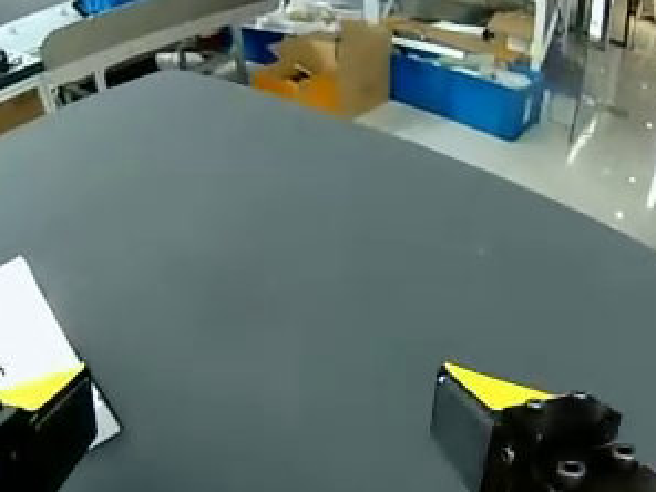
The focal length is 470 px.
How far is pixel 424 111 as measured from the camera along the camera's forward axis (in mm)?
2465

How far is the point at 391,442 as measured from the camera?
0.279 metres

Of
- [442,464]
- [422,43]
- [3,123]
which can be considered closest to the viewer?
[442,464]

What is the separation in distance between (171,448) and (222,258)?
0.192 m

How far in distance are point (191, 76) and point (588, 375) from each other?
2.759ft

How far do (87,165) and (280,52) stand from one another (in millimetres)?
1999

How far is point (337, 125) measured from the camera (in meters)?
0.634

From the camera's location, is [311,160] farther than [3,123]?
No

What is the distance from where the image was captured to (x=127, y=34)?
1745mm

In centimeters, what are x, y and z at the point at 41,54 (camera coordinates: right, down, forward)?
(-108.6, -73.0, 143.3)

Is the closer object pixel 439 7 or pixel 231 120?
pixel 231 120

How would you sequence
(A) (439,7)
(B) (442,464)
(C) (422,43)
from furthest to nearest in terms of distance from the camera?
(A) (439,7)
(C) (422,43)
(B) (442,464)

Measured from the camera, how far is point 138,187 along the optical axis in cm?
52.3

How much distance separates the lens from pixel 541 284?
1.247 feet

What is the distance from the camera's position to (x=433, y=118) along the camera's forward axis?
93.84 inches

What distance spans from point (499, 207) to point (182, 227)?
33.0 centimetres

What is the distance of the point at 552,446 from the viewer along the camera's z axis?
0.231 feet

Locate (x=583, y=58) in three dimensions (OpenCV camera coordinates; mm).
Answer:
(1367, -932, 2034)

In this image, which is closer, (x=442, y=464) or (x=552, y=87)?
(x=442, y=464)

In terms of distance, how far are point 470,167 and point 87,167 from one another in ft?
1.640

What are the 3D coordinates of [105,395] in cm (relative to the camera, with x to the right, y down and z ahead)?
(-16.0, 11.3, 30.3)

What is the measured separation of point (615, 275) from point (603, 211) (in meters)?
1.621

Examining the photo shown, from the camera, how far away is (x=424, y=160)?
0.551 metres
